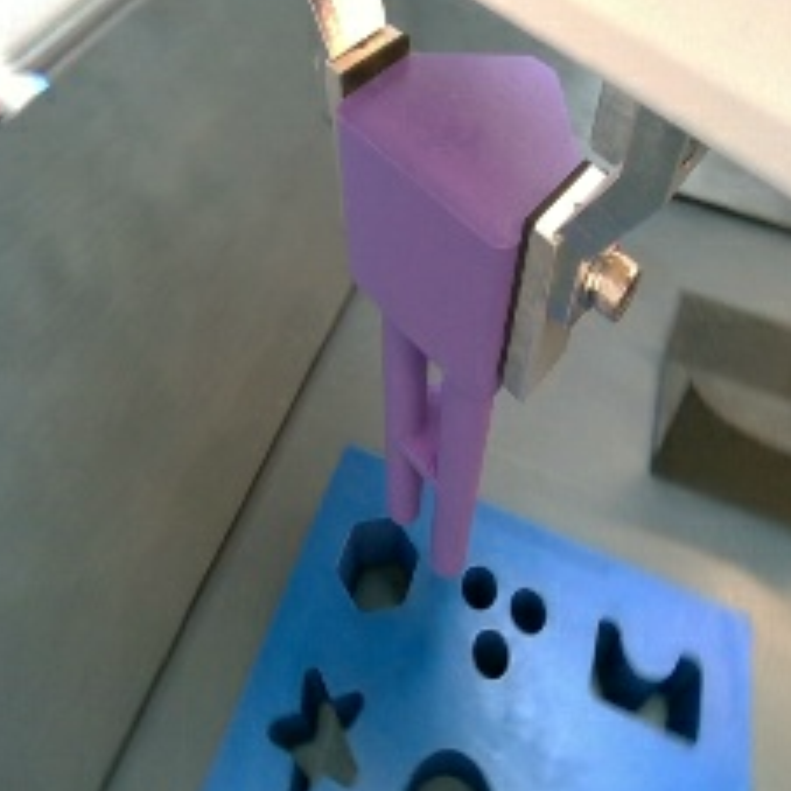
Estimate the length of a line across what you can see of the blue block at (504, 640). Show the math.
True size: about 24.1 cm
Edge pixels: (267, 640), (747, 640)
Size in pixels = 747 - 267 = 480 px
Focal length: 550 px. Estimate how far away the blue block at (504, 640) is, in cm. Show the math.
Depth = focal length * true size / size in pixels = 550 * 24.1 / 480 = 27.6 cm
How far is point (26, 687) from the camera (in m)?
0.27
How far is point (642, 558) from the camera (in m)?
0.35
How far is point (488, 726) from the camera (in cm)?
25.7
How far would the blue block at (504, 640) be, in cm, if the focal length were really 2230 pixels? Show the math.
Depth = focal length * true size / size in pixels = 2230 * 24.1 / 480 = 112.0 cm
